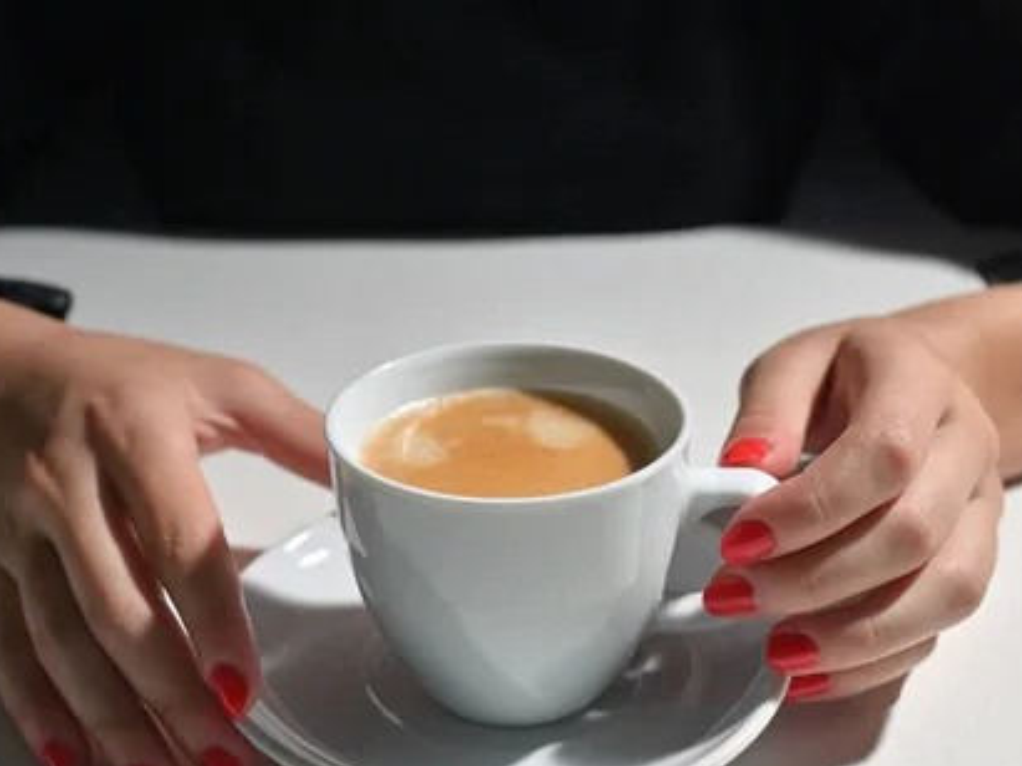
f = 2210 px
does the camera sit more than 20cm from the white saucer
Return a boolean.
true

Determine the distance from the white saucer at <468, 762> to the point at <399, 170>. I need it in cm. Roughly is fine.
36cm

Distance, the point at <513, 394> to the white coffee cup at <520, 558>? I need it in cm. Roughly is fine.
7cm

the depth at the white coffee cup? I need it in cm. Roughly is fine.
49cm

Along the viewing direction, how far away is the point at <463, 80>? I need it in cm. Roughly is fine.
80cm

